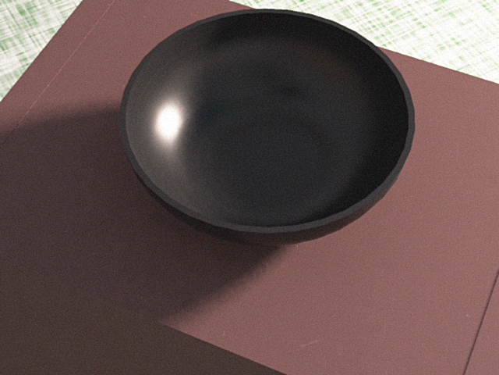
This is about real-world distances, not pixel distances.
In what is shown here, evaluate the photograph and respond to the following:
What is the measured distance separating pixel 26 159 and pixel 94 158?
0.114ft

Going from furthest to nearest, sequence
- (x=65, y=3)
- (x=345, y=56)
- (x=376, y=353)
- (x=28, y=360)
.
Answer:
(x=65, y=3) > (x=28, y=360) > (x=345, y=56) > (x=376, y=353)

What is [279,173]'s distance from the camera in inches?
18.42

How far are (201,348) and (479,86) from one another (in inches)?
8.26

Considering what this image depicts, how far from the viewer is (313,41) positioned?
1.593 feet

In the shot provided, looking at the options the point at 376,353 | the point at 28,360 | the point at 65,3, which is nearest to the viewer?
the point at 376,353

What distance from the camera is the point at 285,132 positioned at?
484 mm

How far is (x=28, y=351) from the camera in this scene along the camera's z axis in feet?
1.73

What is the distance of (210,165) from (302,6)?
73.8cm

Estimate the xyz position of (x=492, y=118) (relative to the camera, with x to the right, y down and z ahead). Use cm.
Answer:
(12.7, -3.6, 49.5)

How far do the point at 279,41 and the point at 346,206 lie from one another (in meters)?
0.10

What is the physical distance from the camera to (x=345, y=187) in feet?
1.50

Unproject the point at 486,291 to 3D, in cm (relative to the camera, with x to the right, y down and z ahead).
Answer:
(10.9, 4.8, 43.2)

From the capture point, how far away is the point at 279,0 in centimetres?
117.9

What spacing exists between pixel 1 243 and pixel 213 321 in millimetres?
110

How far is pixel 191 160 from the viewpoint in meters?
0.47

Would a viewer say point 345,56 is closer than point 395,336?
No

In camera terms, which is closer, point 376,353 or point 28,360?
point 376,353

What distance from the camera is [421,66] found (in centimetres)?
51.7

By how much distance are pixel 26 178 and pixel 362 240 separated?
17.0 cm

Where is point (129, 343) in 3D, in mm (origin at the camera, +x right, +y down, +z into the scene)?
(-58, 75, 456)

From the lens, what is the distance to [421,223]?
455mm

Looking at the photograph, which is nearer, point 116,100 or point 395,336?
point 395,336
